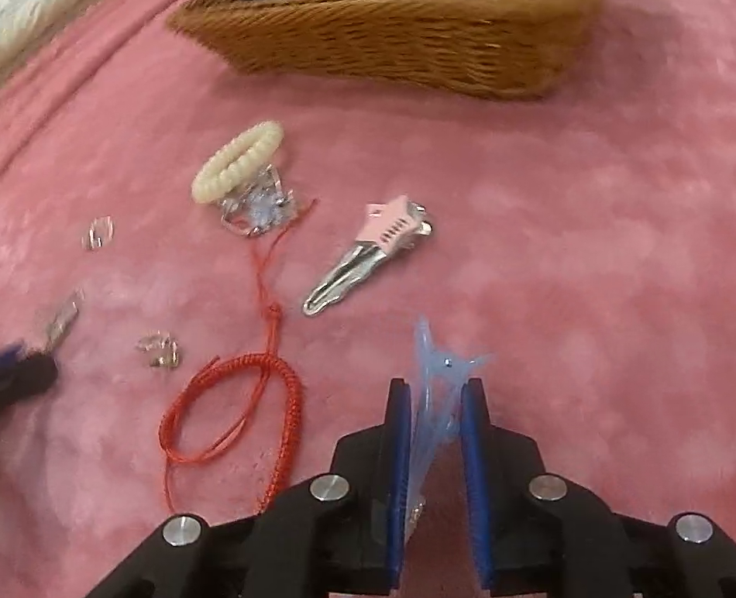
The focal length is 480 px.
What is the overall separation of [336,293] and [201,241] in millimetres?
80

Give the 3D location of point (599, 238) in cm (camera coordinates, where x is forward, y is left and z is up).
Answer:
(14.9, -7.9, 2.1)

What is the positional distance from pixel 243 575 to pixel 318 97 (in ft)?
0.81

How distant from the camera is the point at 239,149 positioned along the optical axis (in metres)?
0.24

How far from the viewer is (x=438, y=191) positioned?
18.3 cm

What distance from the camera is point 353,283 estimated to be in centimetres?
16.8

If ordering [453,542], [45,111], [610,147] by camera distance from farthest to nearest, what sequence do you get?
[45,111] → [610,147] → [453,542]

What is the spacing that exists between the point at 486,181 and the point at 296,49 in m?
0.15

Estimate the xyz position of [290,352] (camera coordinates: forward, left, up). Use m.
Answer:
(0.161, 0.026, -0.018)

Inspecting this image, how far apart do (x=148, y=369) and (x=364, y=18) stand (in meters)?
0.17

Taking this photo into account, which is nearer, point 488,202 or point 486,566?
point 486,566

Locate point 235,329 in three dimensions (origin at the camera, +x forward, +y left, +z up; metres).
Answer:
(0.173, 0.050, -0.011)

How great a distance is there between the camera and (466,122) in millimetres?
204

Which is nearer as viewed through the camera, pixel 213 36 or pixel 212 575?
pixel 212 575

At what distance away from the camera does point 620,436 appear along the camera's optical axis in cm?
11.2

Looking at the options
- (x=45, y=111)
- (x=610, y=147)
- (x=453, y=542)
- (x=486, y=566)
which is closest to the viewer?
(x=486, y=566)

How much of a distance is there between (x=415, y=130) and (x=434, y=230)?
6.5cm

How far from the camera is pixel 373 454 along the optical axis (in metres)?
0.09

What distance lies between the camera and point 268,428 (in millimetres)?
146

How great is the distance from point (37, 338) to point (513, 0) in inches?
10.69

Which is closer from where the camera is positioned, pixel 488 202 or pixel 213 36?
pixel 488 202

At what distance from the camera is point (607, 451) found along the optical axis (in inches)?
4.36

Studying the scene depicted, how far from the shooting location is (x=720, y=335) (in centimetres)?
11.6
